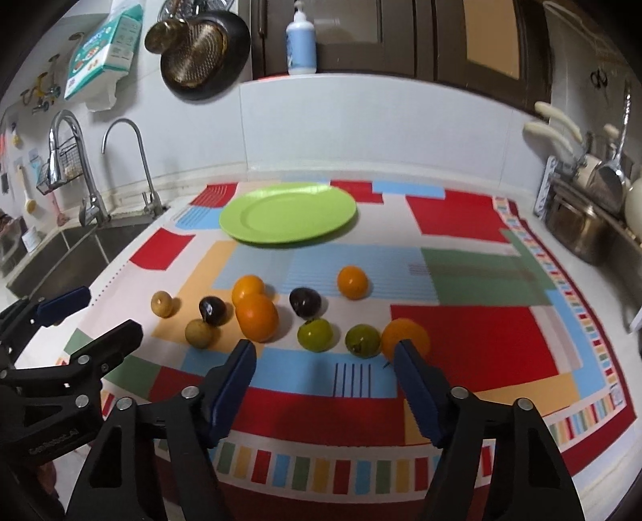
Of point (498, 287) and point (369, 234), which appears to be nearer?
point (498, 287)

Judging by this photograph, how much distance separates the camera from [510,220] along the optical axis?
401 mm

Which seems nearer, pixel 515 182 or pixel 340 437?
pixel 340 437

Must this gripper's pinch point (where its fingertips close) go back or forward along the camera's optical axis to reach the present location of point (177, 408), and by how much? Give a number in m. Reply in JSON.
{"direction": "back", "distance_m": 0.068}

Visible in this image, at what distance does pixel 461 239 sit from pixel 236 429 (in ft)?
1.228

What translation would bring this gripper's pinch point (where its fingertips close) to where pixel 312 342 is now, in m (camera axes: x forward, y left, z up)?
(0.060, 0.010, -0.016)

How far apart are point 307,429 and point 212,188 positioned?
526 millimetres

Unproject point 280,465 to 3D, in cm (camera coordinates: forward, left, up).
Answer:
(12.6, 2.9, -12.5)

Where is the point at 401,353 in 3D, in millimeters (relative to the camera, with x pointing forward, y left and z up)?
(101, -34, -34)

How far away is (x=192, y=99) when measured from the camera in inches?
15.17

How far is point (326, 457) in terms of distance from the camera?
0.132m

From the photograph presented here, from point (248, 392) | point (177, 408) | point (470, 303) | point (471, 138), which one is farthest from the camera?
point (471, 138)

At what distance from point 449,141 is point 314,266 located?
0.401 meters

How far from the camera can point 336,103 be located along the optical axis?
0.396m

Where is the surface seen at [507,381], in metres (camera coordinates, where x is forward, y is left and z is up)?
(0.160, -0.162, -0.094)

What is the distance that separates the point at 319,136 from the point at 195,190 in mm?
326

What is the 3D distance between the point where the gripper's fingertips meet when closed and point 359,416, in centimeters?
7.3

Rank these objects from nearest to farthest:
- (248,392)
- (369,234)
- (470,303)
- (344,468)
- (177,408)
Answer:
1. (177,408)
2. (344,468)
3. (248,392)
4. (470,303)
5. (369,234)

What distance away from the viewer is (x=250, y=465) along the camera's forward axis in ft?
0.407

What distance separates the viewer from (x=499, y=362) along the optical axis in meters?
0.176

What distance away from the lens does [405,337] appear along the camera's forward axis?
170 millimetres

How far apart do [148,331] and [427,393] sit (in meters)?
0.262

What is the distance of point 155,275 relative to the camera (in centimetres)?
28.3

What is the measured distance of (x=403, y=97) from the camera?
0.370m

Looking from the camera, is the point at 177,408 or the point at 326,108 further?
the point at 326,108

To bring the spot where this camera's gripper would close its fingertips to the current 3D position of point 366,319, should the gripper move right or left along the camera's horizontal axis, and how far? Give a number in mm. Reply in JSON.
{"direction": "right", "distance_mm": 38}

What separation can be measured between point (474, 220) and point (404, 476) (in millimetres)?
429
